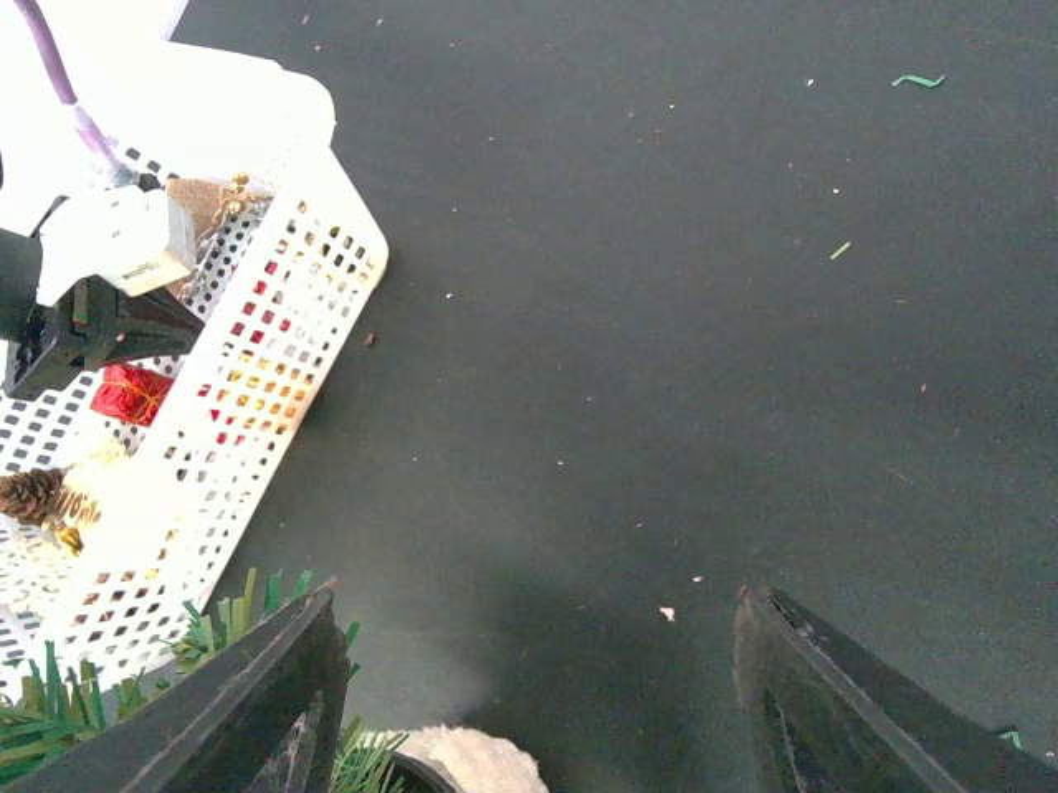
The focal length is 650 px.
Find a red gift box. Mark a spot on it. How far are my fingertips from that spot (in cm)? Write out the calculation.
Where the fingertips would meet: pixel (541, 623), depth ≈ 9.6 cm
Red gift box: pixel (129, 395), depth ≈ 40.3 cm
Ahead = object depth - fingertip depth = 40.3 - 9.6 = 30.7 cm
Right of the fingertips ≈ -24.9 cm
Down from the fingertips ≈ -3.5 cm
Total distance = sqrt(ahead^2 + right^2 + down^2) = sqrt(30.7^2 + (-24.9)^2 + (-3.5)^2) = 39.7 cm
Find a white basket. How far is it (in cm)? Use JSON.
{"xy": [295, 273], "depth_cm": 29.9}
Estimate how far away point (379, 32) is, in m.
0.450
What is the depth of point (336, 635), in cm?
9.1
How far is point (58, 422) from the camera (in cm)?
44.9
